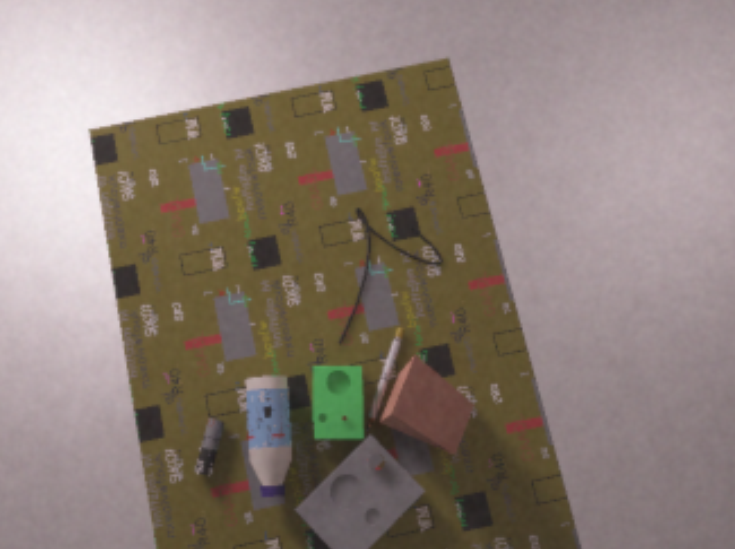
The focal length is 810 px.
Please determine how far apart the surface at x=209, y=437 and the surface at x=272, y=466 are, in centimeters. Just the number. 9.5
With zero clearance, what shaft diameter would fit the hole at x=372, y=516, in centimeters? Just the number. 2.0
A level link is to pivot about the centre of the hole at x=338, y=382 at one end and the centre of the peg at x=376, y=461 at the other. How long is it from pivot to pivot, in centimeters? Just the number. 10.9
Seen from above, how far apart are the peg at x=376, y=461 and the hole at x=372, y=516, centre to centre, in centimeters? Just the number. 6.6
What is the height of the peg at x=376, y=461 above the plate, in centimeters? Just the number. 1.2
